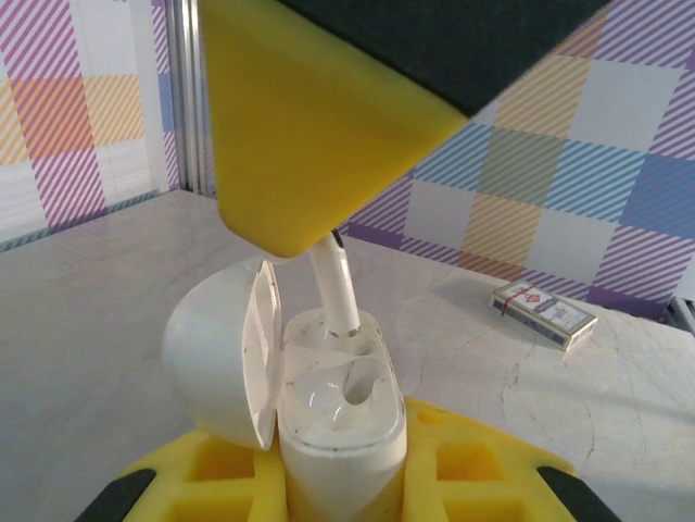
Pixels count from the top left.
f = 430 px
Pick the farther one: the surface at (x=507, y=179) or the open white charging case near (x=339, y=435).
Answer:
surface at (x=507, y=179)
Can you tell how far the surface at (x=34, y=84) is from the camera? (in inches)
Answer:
19.0
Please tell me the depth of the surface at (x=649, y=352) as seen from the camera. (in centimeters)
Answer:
41.7
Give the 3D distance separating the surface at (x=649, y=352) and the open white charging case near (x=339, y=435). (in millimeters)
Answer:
475
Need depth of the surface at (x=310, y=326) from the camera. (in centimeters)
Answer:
8.6
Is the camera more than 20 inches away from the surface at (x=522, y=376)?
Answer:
No
